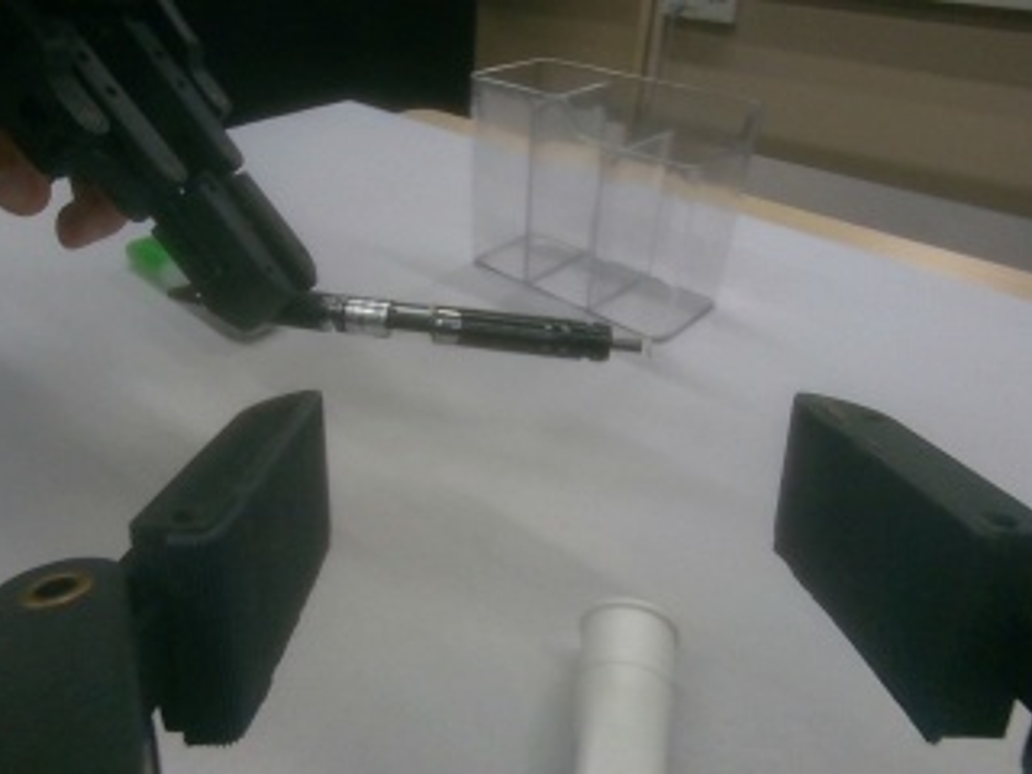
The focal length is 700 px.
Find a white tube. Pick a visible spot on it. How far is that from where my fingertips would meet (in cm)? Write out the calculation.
Where the fingertips would meet: pixel (544, 428), depth: about 11.2 cm
White tube: pixel (630, 636), depth: about 17.5 cm
Forward = object depth - fingertip depth = 17.5 - 11.2 = 6.3 cm
Right of the fingertips: about 2.7 cm
Down from the fingertips: about 5.6 cm
Straight-line distance = sqrt(forward^2 + right^2 + down^2) = sqrt(6.3^2 + 2.7^2 + 5.6^2) = 8.9 cm
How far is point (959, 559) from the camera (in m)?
0.07
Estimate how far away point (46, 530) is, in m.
0.23
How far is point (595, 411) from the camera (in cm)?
29.4
